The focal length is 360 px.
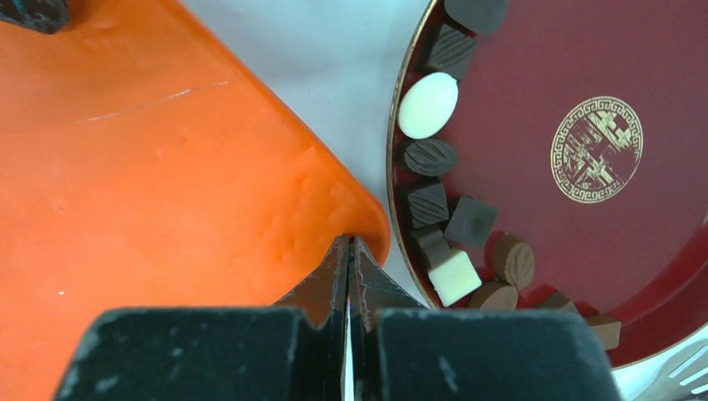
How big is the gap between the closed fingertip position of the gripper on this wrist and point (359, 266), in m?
0.043

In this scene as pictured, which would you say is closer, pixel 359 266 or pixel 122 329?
pixel 122 329

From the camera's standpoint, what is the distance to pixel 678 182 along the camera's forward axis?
0.254 metres

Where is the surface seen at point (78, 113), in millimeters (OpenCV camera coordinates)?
(-100, -32, 131)

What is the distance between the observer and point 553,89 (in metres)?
0.221

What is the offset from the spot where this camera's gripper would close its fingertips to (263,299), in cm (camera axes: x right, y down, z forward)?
(-3.6, 2.5, 0.5)

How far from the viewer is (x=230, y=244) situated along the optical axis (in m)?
0.148

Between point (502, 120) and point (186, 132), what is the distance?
0.176 m

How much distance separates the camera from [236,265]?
150mm

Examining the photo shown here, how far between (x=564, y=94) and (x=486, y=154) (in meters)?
0.063

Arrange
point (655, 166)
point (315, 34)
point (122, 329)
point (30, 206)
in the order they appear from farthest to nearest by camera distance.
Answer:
point (655, 166) > point (315, 34) > point (30, 206) > point (122, 329)

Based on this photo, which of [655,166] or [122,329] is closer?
[122,329]

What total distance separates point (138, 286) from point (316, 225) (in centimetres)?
7.7

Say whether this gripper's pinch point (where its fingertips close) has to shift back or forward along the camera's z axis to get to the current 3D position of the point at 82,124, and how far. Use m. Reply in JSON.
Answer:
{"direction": "back", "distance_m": 0.018}

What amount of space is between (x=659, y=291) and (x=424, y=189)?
0.216 m

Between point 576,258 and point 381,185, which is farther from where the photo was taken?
point 576,258

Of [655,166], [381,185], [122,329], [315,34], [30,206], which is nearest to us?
[122,329]

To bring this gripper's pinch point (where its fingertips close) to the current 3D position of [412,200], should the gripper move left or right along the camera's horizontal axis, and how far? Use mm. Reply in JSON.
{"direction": "right", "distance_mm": 36}

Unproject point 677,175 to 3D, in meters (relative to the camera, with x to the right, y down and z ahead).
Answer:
(0.230, -0.018, 0.253)

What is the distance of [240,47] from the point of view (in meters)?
0.189

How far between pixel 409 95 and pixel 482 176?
0.073 m

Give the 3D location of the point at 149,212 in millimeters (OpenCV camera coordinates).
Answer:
(-80, 4, 141)

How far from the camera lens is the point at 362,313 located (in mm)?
74

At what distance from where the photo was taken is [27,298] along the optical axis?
0.464 ft

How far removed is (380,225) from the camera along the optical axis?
0.151m

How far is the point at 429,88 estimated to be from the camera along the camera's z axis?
19.2cm

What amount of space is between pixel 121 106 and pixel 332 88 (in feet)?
0.347
